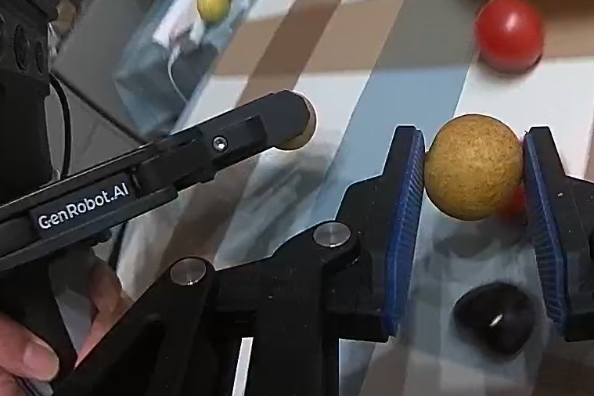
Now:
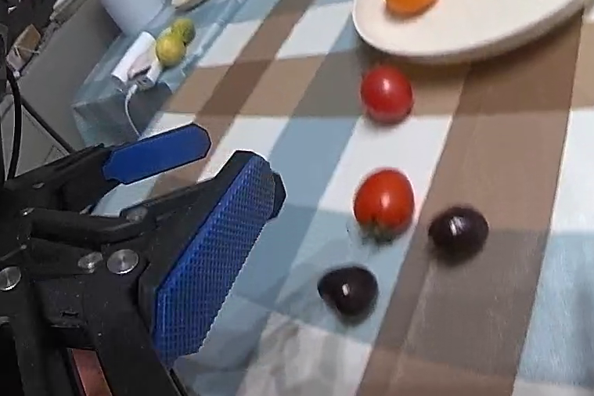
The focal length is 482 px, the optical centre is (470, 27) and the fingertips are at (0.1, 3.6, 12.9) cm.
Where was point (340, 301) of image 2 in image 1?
[492, 338]
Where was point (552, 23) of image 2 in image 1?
out of view
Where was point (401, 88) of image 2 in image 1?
[530, 25]
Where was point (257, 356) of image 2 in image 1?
out of view
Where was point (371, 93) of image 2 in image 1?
[490, 33]
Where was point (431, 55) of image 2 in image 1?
out of view
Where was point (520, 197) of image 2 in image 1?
out of view
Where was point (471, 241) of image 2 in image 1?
out of view
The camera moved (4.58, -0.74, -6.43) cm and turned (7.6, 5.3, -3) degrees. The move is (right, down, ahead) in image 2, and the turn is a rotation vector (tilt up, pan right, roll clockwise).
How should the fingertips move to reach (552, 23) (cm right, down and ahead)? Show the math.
Same point in image 1: out of view, so can't triangulate
Estimated depth ≈ 26.3 cm
Right of the camera = (x − centre x) × depth / focal length = (552 − 470) × 26.3 / 482 = 4.5 cm
Down from the camera = (y − centre y) × depth / focal length = (23 − 27) × 26.3 / 482 = -0.2 cm
From the fingertips = (right, down, depth) − fingertips = (4.5, -0.2, 26.3) − (0.1, 3.6, 12.9) = (4.4, -3.8, 13.4) cm
Is that point where the fingertips would close? no
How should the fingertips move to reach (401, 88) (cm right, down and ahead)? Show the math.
Same point in image 1: (530, 25)
Lens distortion: small
Without the rotation = (530, 25) rotated by (-7.6, -5.3, 3) degrees = (484, 91)
Parallax in x = 484 − 401 = 83 px
Pixels from centre = 484 − 470 = 14 px
Depth = (focal length × move right − pixels from centre × move ahead) / parallax = (482 × 4.58 − 14 × (-6.43)) / 83 = (2207.56 − (-90.02)) / 83 = 2297.58 / 83 = 27.7 cm
Right of the camera = (x − centre x) × depth / focal length = (401 − 470) × 27.7 / 482 = -4.0 cm
Down from the camera = (y − centre y) × depth / focal length = (88 − 27) × 27.7 / 482 = 3.5 cm
From the fingertips = (right, down, depth) − fingertips = (-4.0, 3.5, 27.7) − (0.1, 3.6, 12.9) = (-4.1, -0.1, 14.8) cm
Is that point where the fingertips would close? no
